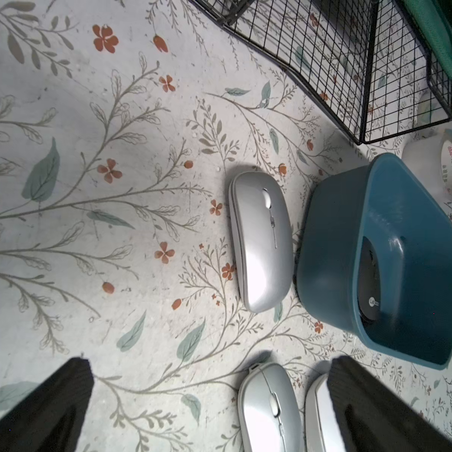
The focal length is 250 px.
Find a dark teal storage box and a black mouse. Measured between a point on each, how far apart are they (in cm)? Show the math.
Dark teal storage box: at (344, 208), depth ≈ 21.9 cm
Black mouse: at (369, 274), depth ≈ 27.1 cm
Difference in the image plane ≈ 8.3 cm
Depth difference = 27.1 - 21.9 = 5.2 cm
Total distance = √(difference in the image plane² + depth difference²) = √(8.3² + 5.2²) = 9.8 cm
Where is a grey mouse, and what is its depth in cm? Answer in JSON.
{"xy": [258, 209], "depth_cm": 19.9}
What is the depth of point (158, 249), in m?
0.177
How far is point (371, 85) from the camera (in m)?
0.346
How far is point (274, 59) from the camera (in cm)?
23.3
